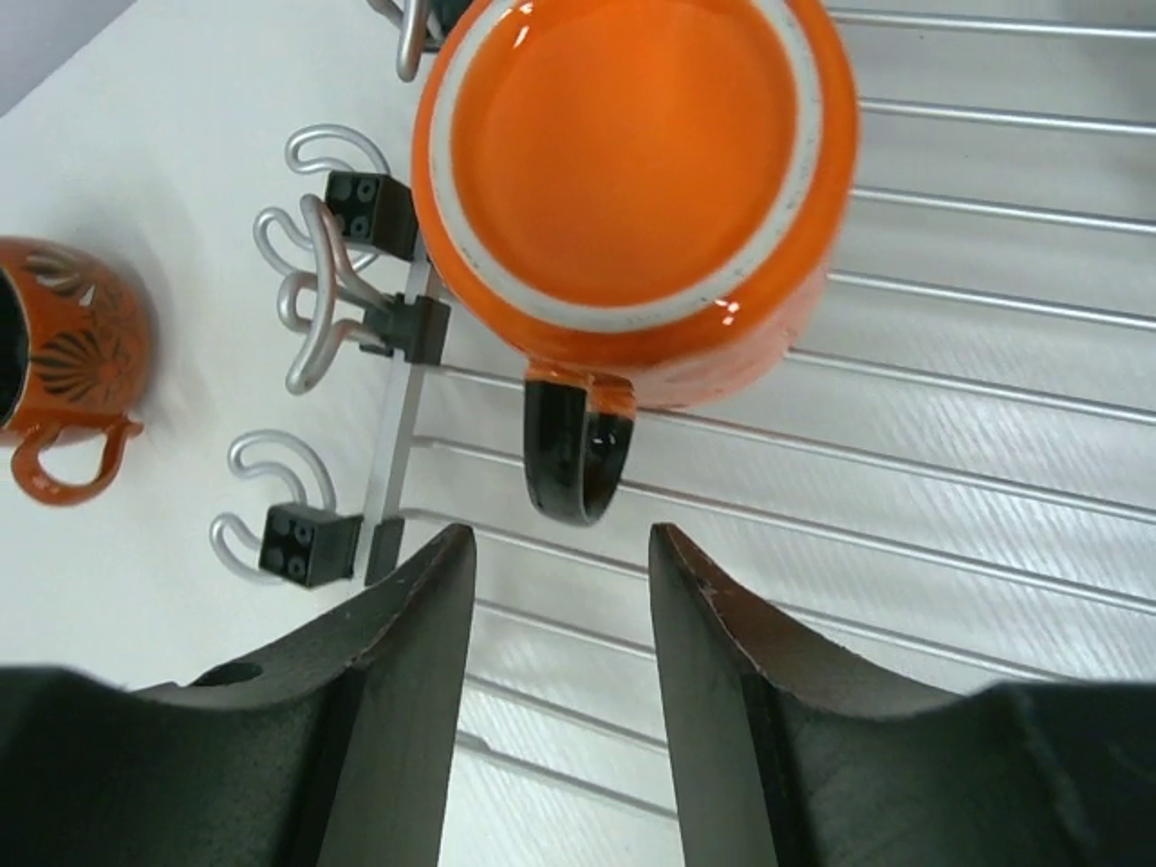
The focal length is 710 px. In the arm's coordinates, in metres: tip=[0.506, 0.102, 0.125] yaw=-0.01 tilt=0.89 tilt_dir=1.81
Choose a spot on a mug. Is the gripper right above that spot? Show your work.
Mug: at (74, 324)
Where the gripper would land: (587, 522)
Offset right in the picture ≈ -0.205 m
Offset up in the picture ≈ 0.060 m
Picture right, in the arm's axes = (cos(yaw), sin(yaw)) = (cos(-0.01), sin(-0.01)) = (1.000, -0.010)
Picture up, in the arm's axes = (-sin(yaw), cos(yaw)) = (0.010, 1.000)
Move = offset right × picture right + offset up × picture up = -0.205 × (1.000, -0.010) + 0.060 × (0.010, 1.000) = (-0.204, 0.062) m
Goal = tip + move = (0.506, 0.102) + (-0.204, 0.062) = (0.302, 0.164) m
Distance to move = √((-0.204)² + 0.062²) = 0.213 m
Lined up (within 0.02 m)? 0.213 ≥ 0.02, so no
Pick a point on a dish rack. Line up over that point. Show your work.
Dish rack: at (932, 486)
Where the gripper would land: (587, 522)
Offset right in the picture ≈ 0.091 m
Offset up in the picture ≈ 0.005 m
Picture right, in the arm's axes = (cos(yaw), sin(yaw)) = (cos(-0.01), sin(-0.01)) = (1.000, -0.010)
Picture up, in the arm's axes = (-sin(yaw), cos(yaw)) = (0.010, 1.000)
Move = offset right × picture right + offset up × picture up = 0.091 × (1.000, -0.010) + 0.005 × (0.010, 1.000) = (0.091, 0.004) m
Goal = tip + move = (0.506, 0.102) + (0.091, 0.004) = (0.597, 0.106) m
Distance to move = √(0.091² + 0.004²) = 0.091 m
Lined up before the move (within 0.02 m)? 0.091 ≥ 0.02, so no
